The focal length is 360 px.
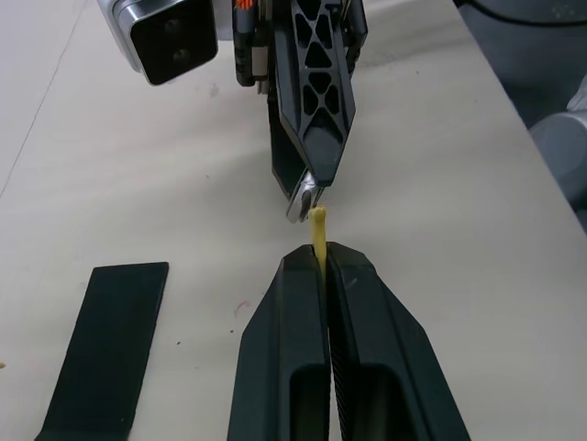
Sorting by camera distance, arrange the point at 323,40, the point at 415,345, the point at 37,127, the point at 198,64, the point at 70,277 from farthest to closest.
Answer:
the point at 37,127 → the point at 70,277 → the point at 198,64 → the point at 323,40 → the point at 415,345

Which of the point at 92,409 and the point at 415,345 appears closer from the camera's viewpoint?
the point at 415,345

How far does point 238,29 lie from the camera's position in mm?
144

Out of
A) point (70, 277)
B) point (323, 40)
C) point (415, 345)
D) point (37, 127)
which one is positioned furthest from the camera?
point (37, 127)

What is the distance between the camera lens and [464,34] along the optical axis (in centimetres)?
26.7

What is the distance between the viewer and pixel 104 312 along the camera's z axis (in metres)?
0.216

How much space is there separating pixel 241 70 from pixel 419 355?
14.3cm

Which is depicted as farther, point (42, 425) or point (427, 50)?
point (427, 50)

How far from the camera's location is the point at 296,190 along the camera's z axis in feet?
0.429

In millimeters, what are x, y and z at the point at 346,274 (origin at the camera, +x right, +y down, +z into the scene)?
(12, 11, 74)

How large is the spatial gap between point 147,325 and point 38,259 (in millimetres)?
120

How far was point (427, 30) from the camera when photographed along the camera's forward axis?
0.915 feet

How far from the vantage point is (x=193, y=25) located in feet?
0.514

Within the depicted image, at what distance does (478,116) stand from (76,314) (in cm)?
28.4

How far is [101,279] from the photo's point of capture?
23.1cm

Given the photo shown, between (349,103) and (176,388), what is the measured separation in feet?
0.526

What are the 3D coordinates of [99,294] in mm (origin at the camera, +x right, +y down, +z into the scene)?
(-119, 48, 225)

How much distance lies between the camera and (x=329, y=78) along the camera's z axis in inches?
4.99

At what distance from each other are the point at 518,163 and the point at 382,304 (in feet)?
0.594

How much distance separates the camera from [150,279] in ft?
0.722

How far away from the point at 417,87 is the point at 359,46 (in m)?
0.108

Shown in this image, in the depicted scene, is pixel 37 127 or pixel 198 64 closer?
pixel 198 64

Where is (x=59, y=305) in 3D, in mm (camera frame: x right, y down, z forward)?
(-149, 57, 232)
